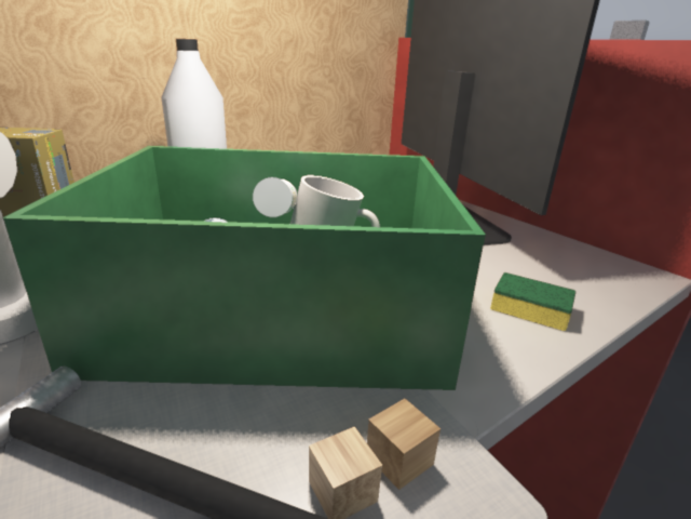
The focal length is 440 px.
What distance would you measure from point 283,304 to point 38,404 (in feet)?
0.741

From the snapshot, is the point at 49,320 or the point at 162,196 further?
the point at 162,196

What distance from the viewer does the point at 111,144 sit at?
2.530 ft

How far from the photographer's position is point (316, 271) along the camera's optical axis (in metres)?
0.382

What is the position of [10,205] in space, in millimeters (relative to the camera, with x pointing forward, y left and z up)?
(521, 401, 64)

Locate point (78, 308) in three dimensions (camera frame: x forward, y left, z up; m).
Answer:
(0.396, 0.243, -0.045)

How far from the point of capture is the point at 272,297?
393mm

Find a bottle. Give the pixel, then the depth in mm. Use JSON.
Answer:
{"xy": [274, 197], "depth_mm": 472}

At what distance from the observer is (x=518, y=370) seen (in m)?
0.474

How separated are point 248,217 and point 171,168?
0.131 metres

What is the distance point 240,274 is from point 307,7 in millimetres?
735

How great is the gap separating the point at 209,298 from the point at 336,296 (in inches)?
4.48

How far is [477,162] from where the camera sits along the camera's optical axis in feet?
2.429

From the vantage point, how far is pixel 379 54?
1.041m

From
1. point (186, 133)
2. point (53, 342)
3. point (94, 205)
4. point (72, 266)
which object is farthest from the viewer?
point (186, 133)

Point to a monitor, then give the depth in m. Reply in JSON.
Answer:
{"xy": [496, 93], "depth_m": 0.677}

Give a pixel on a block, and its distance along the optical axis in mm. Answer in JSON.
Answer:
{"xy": [343, 474], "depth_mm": 304}

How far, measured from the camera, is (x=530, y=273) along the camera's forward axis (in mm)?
690

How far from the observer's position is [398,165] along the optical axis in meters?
0.635

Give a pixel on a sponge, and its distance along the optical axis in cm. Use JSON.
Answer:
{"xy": [533, 301], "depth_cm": 54.9}

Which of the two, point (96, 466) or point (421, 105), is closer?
point (96, 466)
